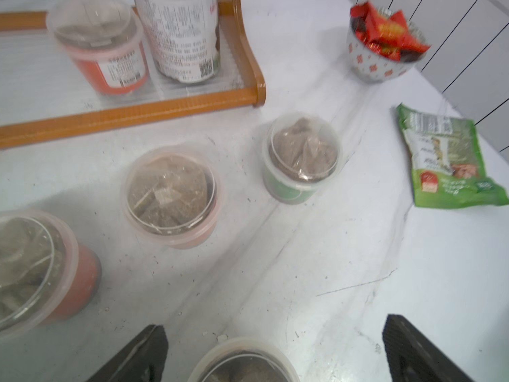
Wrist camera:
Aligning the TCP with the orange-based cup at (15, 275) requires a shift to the left.
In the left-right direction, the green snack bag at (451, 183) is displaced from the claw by 23.6 cm to the right.
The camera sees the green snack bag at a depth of 27.7 cm.
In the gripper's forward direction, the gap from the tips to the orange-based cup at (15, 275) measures 4.0 cm.
